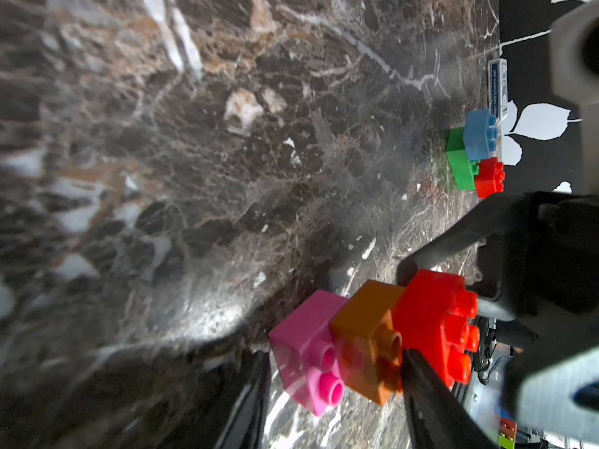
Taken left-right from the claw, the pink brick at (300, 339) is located 1.1 cm left.
